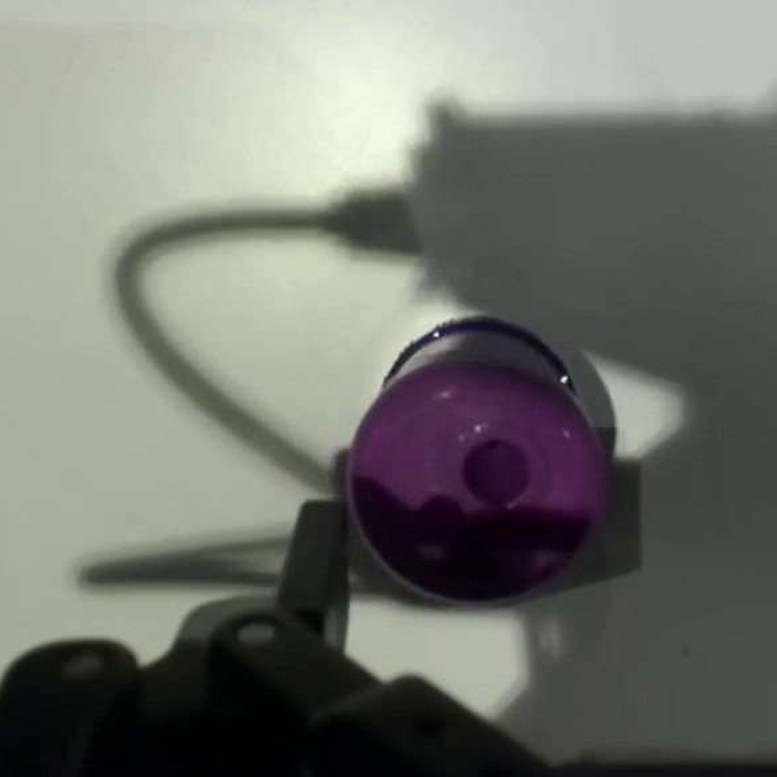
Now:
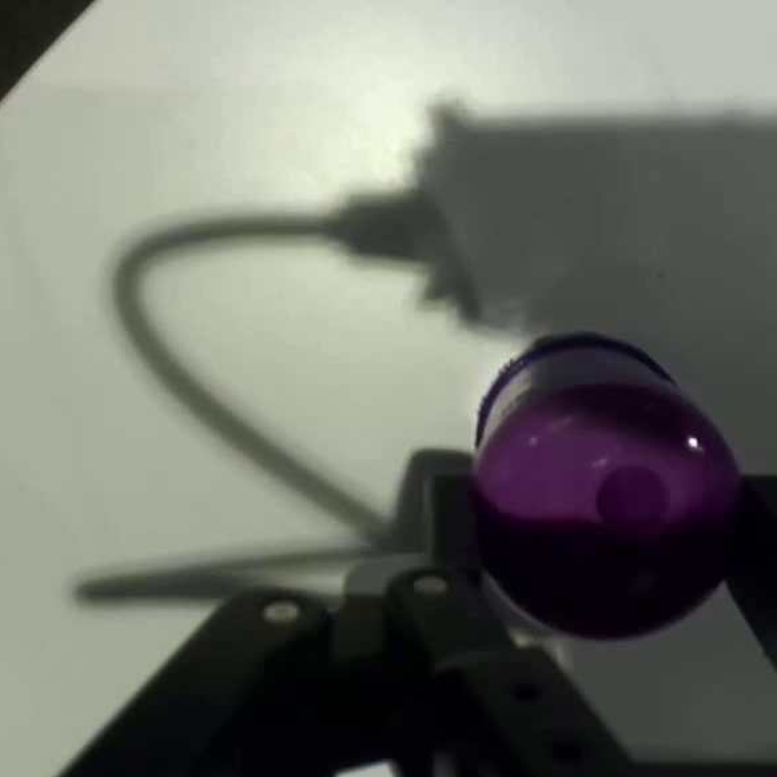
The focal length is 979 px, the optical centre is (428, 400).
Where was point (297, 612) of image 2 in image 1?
on the gripper
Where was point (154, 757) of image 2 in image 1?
on the gripper
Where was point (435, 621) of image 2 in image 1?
on the gripper
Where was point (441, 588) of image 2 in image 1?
on the gripper
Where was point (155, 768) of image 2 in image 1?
on the gripper
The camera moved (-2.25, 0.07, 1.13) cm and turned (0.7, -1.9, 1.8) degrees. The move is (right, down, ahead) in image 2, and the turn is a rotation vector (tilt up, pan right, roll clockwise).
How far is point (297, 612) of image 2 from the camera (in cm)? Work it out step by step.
Same point in image 1: it moves with the camera, so can't triangulate
Depth by eye ≈ 11.7 cm
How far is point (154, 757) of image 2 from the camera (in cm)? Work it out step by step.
Same point in image 1: it moves with the camera, so can't triangulate
Depth by eye ≈ 9.3 cm
